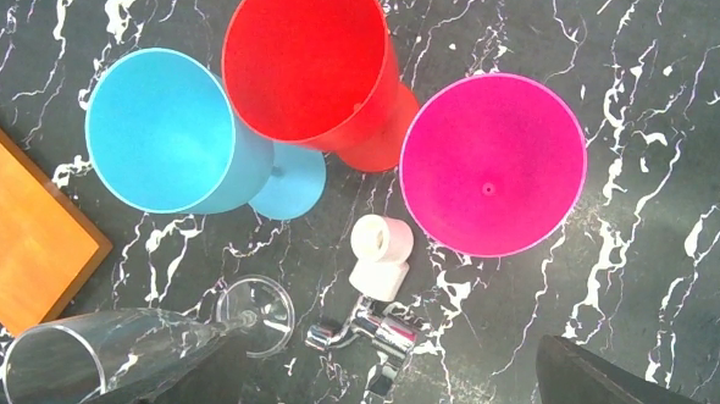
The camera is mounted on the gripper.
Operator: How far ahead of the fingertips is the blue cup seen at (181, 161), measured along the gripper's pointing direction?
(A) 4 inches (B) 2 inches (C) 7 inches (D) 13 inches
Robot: C
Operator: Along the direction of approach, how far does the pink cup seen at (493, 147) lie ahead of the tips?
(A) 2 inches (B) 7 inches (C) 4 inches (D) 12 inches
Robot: B
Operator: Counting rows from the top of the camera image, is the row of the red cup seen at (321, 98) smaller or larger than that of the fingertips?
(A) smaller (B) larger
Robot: A
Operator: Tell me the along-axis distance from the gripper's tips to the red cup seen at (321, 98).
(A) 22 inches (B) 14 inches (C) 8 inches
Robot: C
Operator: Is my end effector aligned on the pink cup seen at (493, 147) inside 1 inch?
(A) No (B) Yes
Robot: A
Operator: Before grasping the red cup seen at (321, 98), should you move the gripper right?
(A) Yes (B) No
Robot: B
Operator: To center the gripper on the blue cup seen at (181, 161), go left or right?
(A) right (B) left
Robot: B
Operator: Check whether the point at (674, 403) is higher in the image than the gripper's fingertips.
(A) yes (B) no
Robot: B
